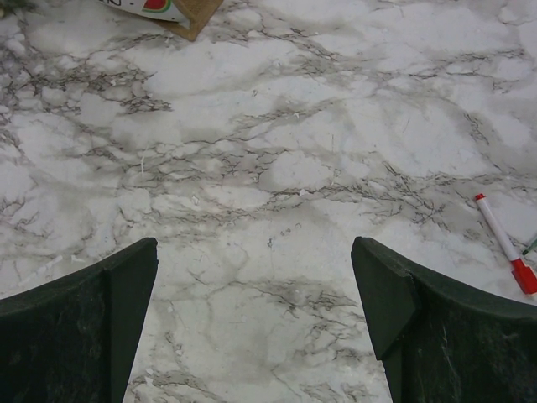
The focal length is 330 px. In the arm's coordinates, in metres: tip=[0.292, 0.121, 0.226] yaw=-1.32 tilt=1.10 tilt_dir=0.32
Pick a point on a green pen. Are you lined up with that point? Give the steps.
Green pen: pixel (524, 252)
Where the gripper would land if lowered straight down: (287, 261)
Gap right in the picture ~ 0.235 m
Gap up in the picture ~ 0.004 m
Picture right, in the arm's axes = (cos(yaw), sin(yaw)) = (cos(-1.32), sin(-1.32)) = (0.248, -0.969)
Picture up, in the arm's axes = (-sin(yaw), cos(yaw)) = (0.969, 0.248)
Move = gap right * picture right + gap up * picture up = 0.235 * (0.248, -0.969) + 0.004 * (0.969, 0.248) = (0.062, -0.227) m
Goal = tip + move = (0.292, 0.121) + (0.062, -0.227) = (0.354, -0.106) m
Length of the move = sqrt(0.062**2 + (-0.227)**2) = 0.235 m
Lined up (within 0.02 m)? 0.235 >= 0.02, so no
